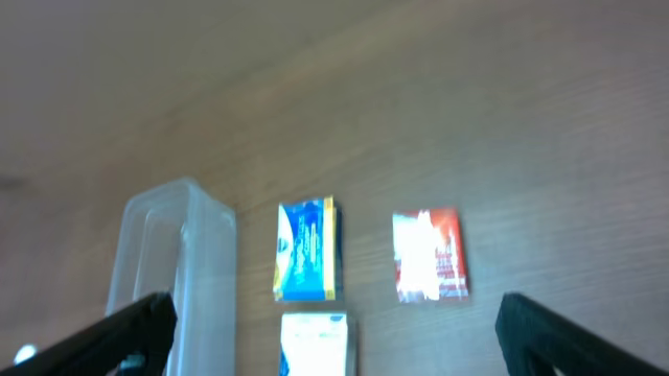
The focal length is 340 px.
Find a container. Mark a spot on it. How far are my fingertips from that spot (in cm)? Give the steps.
Where the fingertips would meet: at (330, 311), depth ~ 9.5 cm
Container: at (178, 239), depth ~ 54.4 cm
Ahead = object depth - fingertip depth = 54.4 - 9.5 = 44.9 cm
Right of the fingertips ~ -24.6 cm
Down from the fingertips ~ 5.1 cm
Distance = sqrt(ahead**2 + right**2 + down**2) = sqrt(44.9**2 + (-24.6)**2 + 5.1**2) = 51.5 cm
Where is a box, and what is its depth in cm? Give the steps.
Position in the image: (307, 271)
Edge pixels: (305, 200), (308, 299)
Size in pixels = sqrt((308 - 305)**2 + (299 - 200)**2) = 99 px
Real size ~ 12.7 cm
Distance from the camera = focal length * real size / size in pixels = 340 * 12.7 / 99 = 43.6 cm
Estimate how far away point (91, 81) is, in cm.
64.8
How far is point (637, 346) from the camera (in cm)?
28.4
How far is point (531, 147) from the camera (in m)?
0.39
